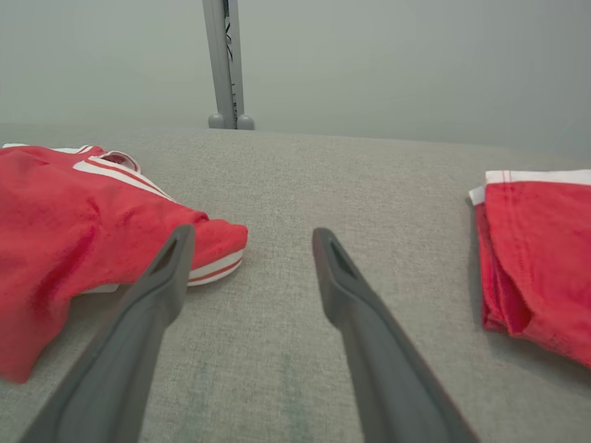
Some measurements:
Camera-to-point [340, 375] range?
168 millimetres from the camera.
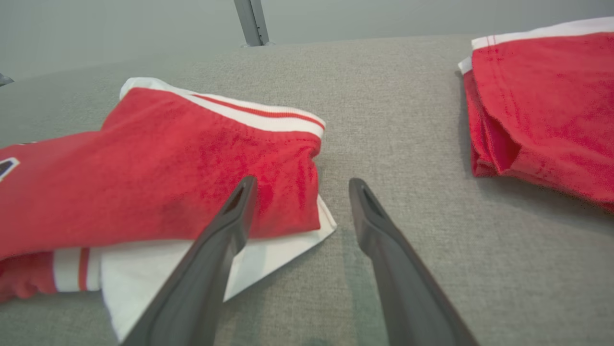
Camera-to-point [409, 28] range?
530 millimetres from the camera.
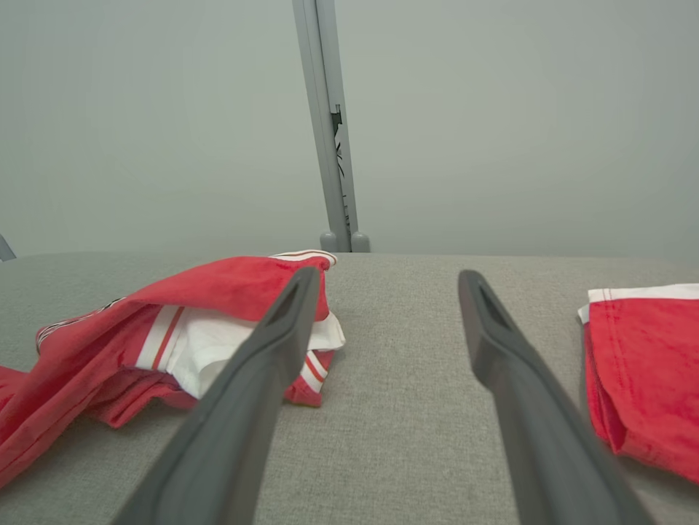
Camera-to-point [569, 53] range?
490 millimetres from the camera.
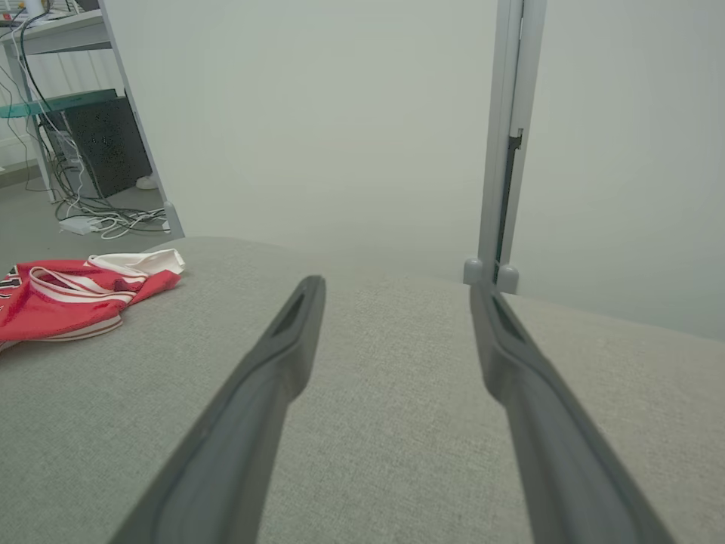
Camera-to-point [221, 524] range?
54 millimetres from the camera.
